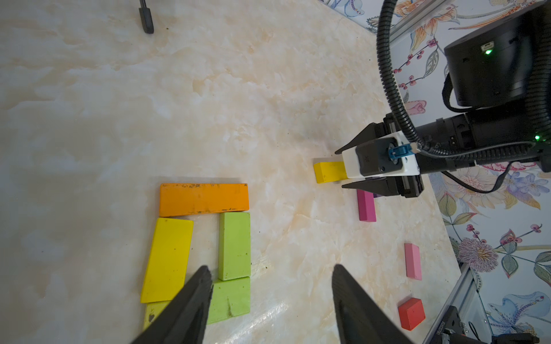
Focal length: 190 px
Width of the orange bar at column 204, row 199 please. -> 1.1 inches.
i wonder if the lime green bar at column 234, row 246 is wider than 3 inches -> No.
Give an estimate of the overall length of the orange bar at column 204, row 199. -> 3.4 inches.
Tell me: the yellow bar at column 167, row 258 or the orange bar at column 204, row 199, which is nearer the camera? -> The yellow bar.
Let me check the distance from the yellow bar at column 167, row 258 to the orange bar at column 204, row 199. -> 2.2 inches.
